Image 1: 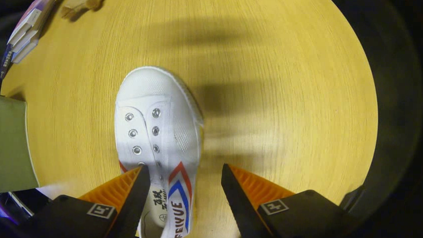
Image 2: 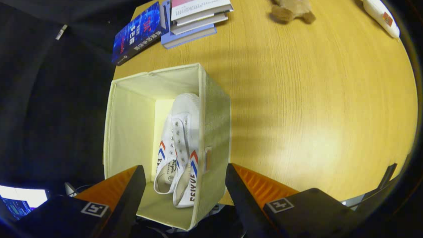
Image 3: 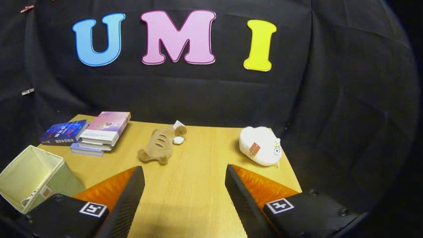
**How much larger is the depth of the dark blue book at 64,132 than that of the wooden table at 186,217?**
About 168 millimeters.

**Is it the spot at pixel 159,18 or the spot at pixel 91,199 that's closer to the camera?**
The spot at pixel 91,199.

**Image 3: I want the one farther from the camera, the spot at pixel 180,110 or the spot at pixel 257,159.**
It would be the spot at pixel 180,110.

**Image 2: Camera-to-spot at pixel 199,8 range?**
313 millimeters.

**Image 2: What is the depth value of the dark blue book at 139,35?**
Around 423 millimeters.

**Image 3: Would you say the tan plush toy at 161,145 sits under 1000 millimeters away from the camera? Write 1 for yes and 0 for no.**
1

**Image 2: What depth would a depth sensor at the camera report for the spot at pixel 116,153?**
The camera is 289 millimeters from the spot at pixel 116,153.

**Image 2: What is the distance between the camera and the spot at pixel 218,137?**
Depth: 275 millimeters.

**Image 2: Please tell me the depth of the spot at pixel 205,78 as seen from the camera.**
215 millimeters from the camera.

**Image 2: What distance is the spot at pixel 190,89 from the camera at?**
It's roughly 324 millimeters from the lens.

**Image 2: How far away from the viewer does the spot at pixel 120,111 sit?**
About 301 millimeters from the camera.

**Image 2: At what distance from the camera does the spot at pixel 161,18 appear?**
Around 390 millimeters.

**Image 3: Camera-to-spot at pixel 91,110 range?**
911 millimeters, roughly.

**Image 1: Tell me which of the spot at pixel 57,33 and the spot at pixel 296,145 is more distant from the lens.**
The more distant is the spot at pixel 57,33.

